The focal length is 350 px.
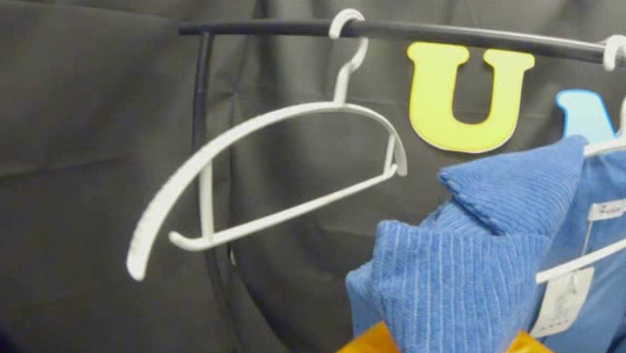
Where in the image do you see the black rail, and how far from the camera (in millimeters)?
(503, 41), 233 millimeters

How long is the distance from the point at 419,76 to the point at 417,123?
14.5 centimetres

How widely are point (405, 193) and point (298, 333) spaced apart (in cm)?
68.5

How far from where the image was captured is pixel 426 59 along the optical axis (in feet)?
2.747

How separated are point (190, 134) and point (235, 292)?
0.581 metres

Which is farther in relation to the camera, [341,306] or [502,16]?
[341,306]

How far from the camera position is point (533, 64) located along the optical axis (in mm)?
720

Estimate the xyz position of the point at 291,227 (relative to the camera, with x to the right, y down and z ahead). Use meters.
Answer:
(-0.067, 0.161, 0.970)

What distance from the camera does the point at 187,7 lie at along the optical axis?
0.857 m

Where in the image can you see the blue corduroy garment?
[460, 269]

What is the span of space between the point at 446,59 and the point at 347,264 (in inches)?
26.78

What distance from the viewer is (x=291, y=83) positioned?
0.963m

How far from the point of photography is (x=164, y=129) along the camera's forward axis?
87.4 cm

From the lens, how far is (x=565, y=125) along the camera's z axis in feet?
2.301

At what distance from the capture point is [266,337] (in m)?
1.159

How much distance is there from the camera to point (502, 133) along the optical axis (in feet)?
2.526

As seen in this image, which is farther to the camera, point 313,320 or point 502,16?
point 313,320

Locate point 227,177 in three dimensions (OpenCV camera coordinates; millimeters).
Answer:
(-271, 11, 1066)
